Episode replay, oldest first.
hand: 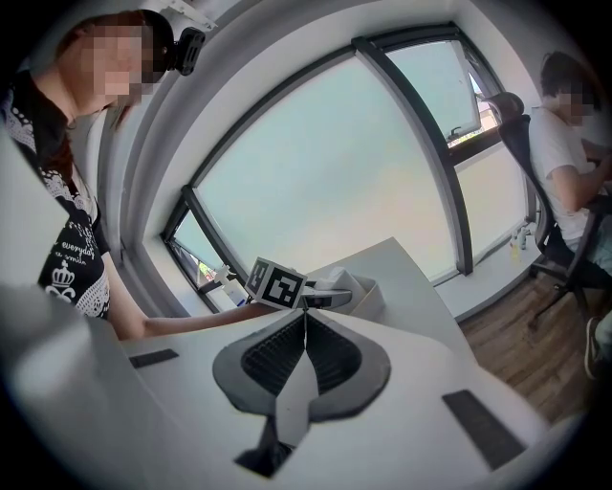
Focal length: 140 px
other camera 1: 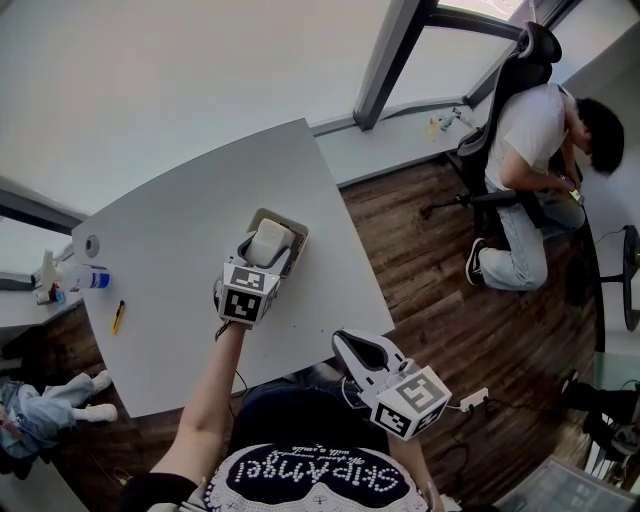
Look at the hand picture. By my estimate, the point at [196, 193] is 105.6 cm from the camera.
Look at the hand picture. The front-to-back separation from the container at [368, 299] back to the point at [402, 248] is 16.1 cm.
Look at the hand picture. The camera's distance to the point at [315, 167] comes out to 83.1 cm.
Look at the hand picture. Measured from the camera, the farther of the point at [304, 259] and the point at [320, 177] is the point at [304, 259].
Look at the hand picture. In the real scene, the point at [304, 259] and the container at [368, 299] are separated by 82.1 cm, point to point.
